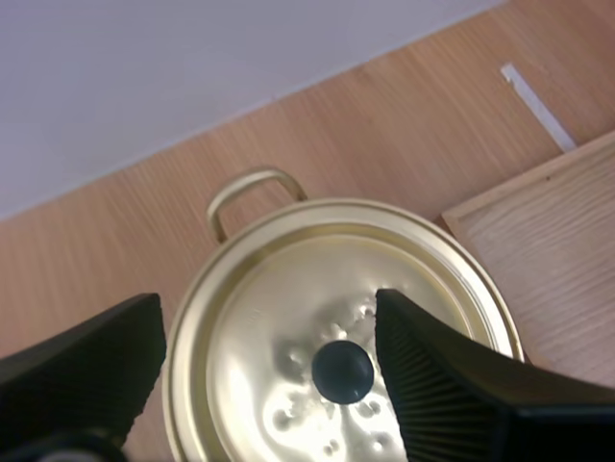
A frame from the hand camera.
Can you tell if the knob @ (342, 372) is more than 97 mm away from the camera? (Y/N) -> Y.
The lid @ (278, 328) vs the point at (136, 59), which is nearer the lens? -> The lid @ (278, 328).
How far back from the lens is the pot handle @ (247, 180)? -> 190 mm.
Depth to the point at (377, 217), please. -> 201 mm.
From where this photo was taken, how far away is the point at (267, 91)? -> 300 mm.
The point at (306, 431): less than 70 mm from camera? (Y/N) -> N.
